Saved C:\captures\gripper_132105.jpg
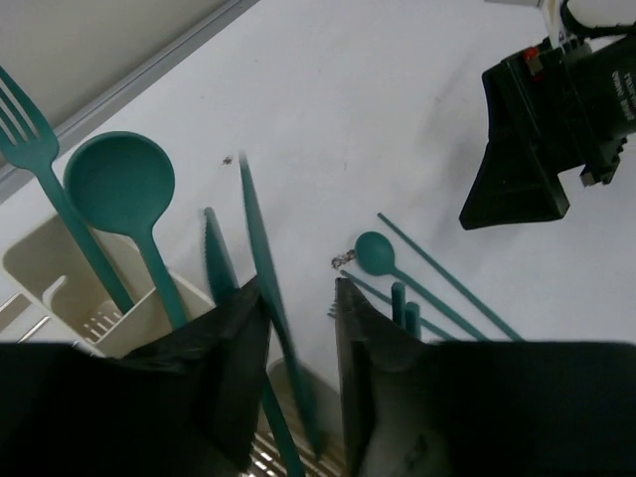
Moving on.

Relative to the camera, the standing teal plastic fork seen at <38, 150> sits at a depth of 176 mm.
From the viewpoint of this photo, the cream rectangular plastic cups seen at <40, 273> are 189 mm away.
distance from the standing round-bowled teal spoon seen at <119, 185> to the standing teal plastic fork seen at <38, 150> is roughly 55 mm
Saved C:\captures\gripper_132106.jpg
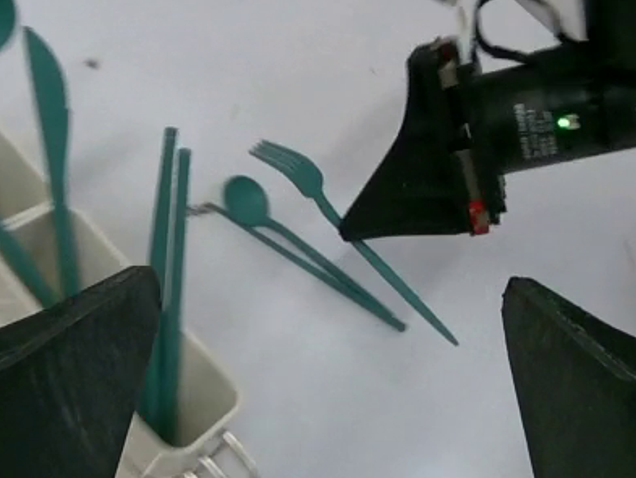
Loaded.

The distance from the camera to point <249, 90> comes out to 605 mm.
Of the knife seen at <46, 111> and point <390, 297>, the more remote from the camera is point <390, 297>.
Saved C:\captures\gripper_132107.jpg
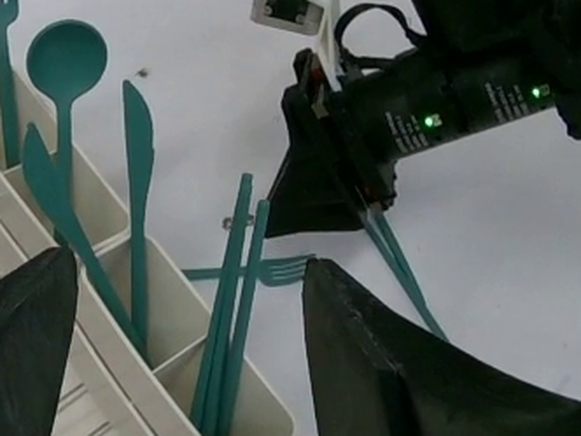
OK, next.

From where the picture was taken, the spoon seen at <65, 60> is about 340 mm away.
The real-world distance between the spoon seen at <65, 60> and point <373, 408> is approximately 301 mm.
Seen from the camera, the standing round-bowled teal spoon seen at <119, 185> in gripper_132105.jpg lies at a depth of 157 mm.
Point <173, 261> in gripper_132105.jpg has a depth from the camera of 370 mm.
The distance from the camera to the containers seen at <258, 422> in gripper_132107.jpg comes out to 341 mm.
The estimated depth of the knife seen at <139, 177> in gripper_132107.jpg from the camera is 324 mm.
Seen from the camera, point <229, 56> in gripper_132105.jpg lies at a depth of 503 mm.
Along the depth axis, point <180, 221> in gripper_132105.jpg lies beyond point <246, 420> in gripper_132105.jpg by 283 mm.
